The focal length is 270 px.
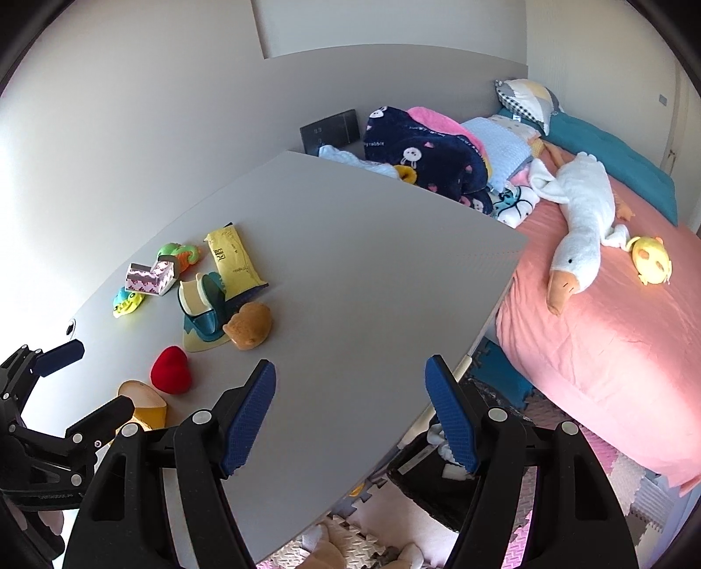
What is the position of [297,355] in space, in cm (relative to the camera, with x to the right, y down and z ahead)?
(-4.4, 5.2, 22.2)

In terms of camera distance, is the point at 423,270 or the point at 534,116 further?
the point at 534,116

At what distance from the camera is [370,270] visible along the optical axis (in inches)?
10.61

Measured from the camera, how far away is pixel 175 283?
30.0 cm

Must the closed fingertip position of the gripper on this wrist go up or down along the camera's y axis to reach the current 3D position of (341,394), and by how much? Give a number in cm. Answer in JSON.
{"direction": "down", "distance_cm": 4.0}

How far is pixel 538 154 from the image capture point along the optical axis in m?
0.95

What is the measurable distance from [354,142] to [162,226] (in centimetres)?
50.2

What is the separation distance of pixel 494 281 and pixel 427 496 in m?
0.74

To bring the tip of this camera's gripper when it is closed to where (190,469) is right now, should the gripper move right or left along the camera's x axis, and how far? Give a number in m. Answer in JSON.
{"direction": "left", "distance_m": 0.042}

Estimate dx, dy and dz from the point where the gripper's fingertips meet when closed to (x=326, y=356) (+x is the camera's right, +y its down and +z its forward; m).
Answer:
(-0.021, 0.015, 0.090)

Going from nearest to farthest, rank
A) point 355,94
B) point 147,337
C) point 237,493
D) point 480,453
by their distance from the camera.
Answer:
point 480,453 < point 237,493 < point 147,337 < point 355,94

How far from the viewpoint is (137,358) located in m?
0.23

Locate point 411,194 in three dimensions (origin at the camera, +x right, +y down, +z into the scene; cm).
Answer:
(8.5, -13.8, 34.6)

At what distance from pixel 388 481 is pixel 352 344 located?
76.7 cm

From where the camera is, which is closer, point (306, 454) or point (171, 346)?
point (306, 454)

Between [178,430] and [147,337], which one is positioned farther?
[147,337]

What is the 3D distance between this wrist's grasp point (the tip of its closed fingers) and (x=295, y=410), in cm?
9.3

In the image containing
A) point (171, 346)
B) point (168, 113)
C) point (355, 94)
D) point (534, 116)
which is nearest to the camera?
point (171, 346)

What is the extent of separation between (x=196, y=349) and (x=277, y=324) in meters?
0.09

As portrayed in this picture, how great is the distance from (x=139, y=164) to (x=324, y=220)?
0.34m

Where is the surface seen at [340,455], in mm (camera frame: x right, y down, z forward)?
(-7, 116, 168)

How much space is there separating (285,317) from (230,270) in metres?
0.08

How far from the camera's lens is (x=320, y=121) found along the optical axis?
521 millimetres

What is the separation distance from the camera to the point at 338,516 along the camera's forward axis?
65.7 centimetres

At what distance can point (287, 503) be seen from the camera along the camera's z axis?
0.15 metres

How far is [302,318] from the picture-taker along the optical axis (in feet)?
0.80

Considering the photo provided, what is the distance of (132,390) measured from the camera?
0.18 m
